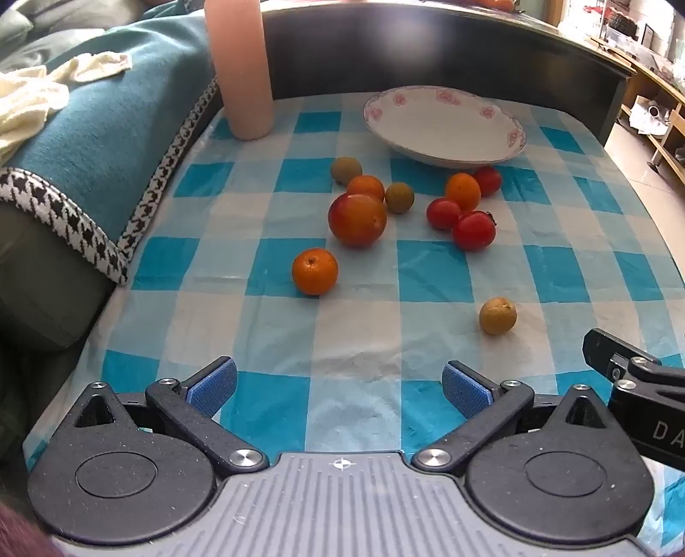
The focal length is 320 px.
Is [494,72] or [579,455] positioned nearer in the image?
[579,455]

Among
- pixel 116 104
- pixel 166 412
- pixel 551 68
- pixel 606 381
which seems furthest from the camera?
pixel 551 68

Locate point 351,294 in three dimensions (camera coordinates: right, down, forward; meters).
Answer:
(0.007, 0.003, 0.227)

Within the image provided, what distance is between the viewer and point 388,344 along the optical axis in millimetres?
205

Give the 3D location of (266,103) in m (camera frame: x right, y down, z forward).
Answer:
(-0.089, -0.218, 0.322)

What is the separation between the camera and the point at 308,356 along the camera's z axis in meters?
0.203

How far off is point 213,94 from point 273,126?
0.399ft

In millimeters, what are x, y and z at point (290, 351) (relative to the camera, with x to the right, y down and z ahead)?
(-34, 40, 206)

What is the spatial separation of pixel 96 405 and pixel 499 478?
11.0 centimetres

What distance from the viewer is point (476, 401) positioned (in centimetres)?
10.2

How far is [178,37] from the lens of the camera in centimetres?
28.2

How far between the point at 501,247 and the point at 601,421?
203 mm

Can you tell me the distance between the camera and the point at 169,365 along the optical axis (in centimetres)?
20.0

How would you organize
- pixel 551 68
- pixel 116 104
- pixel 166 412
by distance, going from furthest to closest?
pixel 551 68 → pixel 116 104 → pixel 166 412

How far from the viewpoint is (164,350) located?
20.6cm

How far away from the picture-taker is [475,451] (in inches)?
2.45

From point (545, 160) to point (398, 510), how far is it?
15.95 inches

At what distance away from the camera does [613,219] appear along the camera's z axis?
255 millimetres

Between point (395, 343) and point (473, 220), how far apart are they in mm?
113

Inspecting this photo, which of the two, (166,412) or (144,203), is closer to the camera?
(166,412)

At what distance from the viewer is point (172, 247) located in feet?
0.846

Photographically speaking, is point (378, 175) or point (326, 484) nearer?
point (326, 484)

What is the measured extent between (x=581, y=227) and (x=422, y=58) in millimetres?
295
